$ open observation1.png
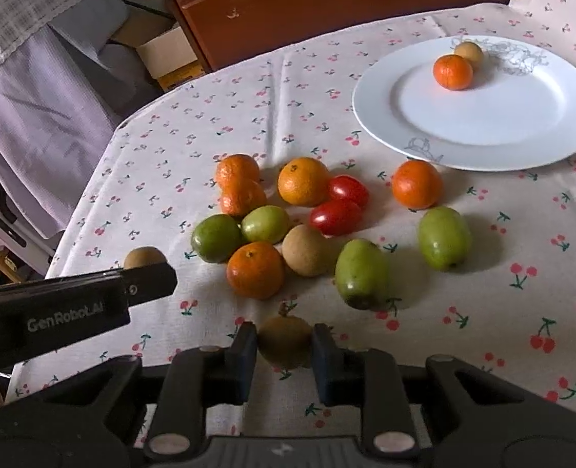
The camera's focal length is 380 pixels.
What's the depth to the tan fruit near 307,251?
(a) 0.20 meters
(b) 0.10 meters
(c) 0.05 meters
a
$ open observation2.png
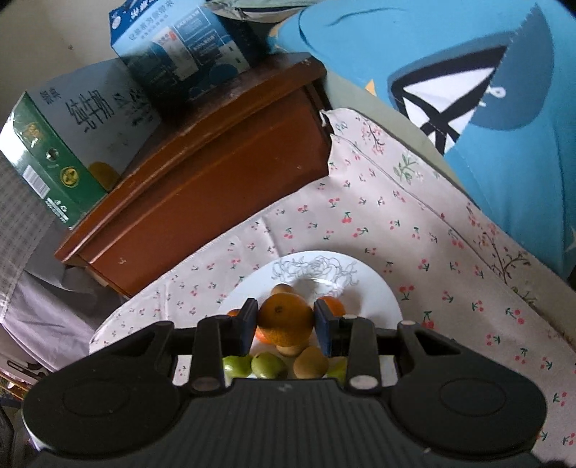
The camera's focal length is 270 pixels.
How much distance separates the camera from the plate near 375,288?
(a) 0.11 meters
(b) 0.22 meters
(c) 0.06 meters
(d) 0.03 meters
b
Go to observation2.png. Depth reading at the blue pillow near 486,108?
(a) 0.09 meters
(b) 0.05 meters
a
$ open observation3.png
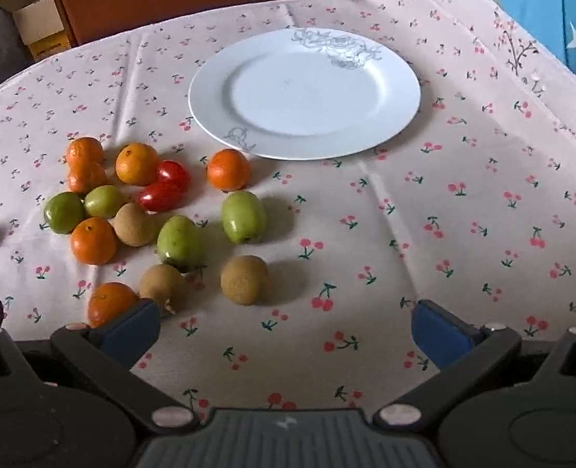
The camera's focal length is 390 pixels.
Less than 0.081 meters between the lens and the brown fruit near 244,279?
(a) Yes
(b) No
b
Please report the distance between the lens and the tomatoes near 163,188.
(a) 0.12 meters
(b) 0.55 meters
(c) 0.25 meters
c
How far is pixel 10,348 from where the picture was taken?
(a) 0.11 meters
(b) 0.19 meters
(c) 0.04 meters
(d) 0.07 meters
d
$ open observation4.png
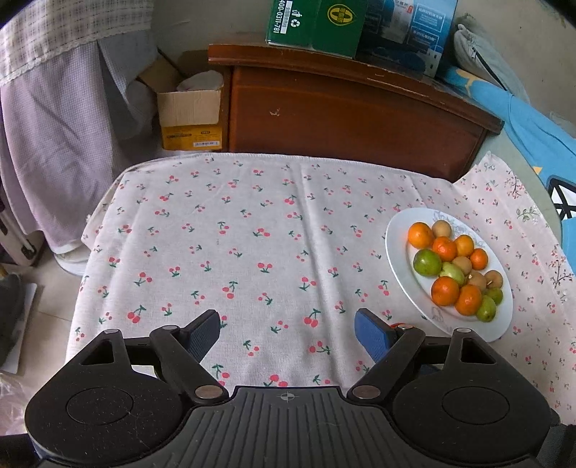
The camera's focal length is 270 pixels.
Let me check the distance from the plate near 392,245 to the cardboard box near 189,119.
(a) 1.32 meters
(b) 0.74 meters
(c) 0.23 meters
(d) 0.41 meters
d
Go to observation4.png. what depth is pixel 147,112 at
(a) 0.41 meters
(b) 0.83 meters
a
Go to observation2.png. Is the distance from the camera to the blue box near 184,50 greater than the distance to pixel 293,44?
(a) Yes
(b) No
a
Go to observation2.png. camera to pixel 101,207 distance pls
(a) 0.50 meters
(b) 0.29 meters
b
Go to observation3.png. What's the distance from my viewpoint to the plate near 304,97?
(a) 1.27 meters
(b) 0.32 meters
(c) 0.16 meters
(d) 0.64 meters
b
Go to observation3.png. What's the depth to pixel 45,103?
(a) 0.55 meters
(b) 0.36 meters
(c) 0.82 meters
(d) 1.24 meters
b
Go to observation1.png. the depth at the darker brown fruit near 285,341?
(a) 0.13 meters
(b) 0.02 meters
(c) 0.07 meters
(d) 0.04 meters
a
